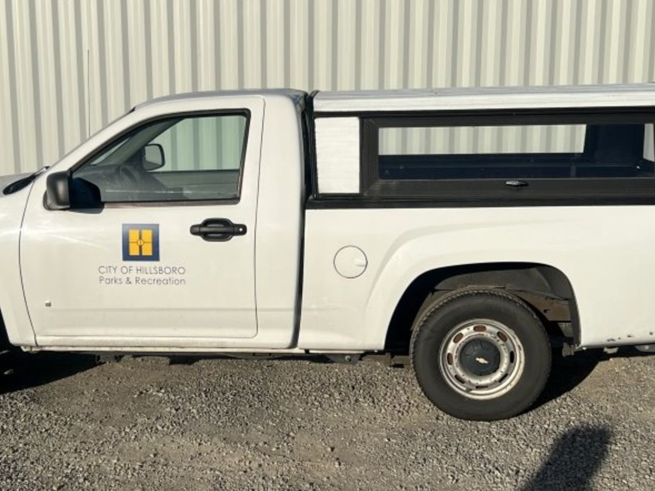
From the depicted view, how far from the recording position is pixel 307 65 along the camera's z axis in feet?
35.6

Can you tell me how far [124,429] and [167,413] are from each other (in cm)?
31

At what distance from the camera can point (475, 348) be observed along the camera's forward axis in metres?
5.17

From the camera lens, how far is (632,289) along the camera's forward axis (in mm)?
5035

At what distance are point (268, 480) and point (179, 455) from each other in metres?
0.55

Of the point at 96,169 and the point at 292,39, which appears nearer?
the point at 96,169

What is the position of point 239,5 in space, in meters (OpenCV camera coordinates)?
(-1.00, -2.72, 10.74)

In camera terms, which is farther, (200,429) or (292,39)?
(292,39)

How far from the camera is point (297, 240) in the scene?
5.01 meters

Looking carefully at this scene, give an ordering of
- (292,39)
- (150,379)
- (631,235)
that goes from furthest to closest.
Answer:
1. (292,39)
2. (150,379)
3. (631,235)

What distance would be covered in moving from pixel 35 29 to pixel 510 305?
772 centimetres

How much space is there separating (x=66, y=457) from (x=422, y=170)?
2.40 meters

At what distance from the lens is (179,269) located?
505 centimetres

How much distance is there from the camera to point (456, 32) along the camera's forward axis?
10.7m

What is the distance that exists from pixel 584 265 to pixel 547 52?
247 inches

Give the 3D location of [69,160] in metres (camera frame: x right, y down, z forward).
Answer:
(-1.40, -0.46, 5.10)

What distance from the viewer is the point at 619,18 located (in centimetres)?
1074

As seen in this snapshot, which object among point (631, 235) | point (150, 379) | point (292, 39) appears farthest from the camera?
point (292, 39)

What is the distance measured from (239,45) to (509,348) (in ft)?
21.7

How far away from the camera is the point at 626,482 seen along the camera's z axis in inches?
180

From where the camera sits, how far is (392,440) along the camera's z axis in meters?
5.03

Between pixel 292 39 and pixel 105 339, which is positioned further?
pixel 292 39

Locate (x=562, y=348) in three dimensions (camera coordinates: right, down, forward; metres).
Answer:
(1.30, 0.57, 5.39)
